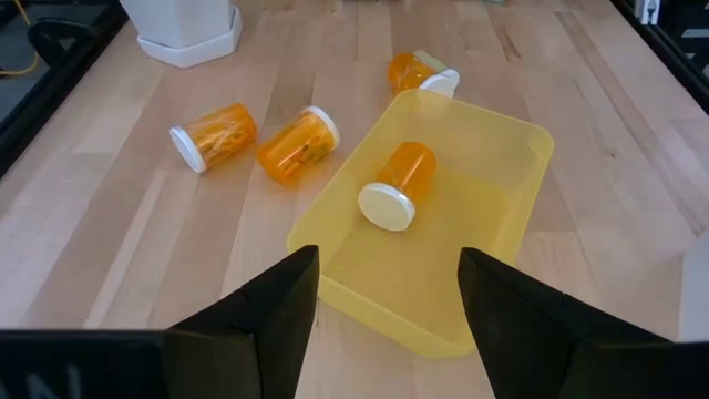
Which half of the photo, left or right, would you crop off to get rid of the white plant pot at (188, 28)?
left
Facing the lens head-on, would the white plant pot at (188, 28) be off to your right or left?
right
